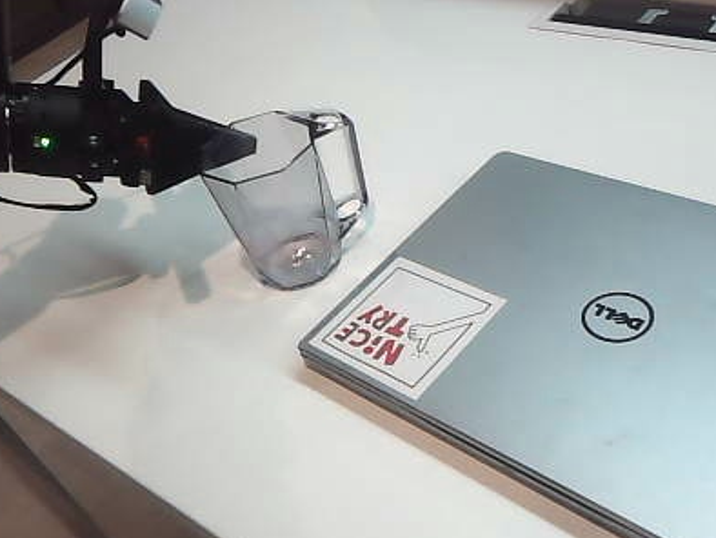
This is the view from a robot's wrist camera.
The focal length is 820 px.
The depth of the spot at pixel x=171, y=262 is 65.4 centimeters.
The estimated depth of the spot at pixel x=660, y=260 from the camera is 49.7 centimeters.
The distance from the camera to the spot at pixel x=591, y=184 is 56.7 centimeters.
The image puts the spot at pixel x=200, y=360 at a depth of 56.1 centimeters.
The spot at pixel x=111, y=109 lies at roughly 53.7 centimeters from the camera.
